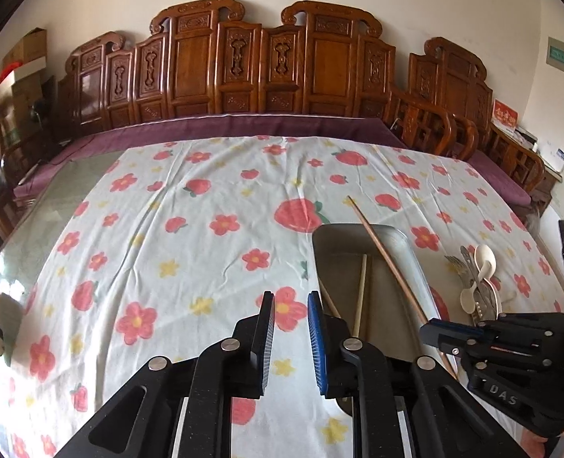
How far is the metal tray at pixel (414, 264) from the spot at pixel (445, 250), in meters? No need to be exact. Answer: 0.14m
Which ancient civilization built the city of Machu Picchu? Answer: The Inca
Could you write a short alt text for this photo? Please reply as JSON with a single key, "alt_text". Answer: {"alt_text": "Black robotic grippers reach over a table with a floral cloth, where thin sticks rest in a grey tray."}
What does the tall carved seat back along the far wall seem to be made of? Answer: Dark brown wood
Is the spot at pixel (295, 401) nearer to the point the photo was taken from than the spot at pixel (153, 114)? Answer: yes
closest to cam between the flowered tablecloth at pixel (199, 247) and the metal tray at pixel (414, 264)? Answer: the metal tray
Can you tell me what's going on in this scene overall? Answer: Black robotic gripper parts reach in over a dining table in what looks like a home. One at the right is by a thin stick that leans out of a grey tray, with some spoons and other utensils nearby. Ornate carved seating with dark purple cushions stands behind the table.
How much distance lies between the spot at pixel (295, 401) and the flowered tablecloth at pixel (199, 247), point to point, in meters? No need to be exact. Answer: 0.23m
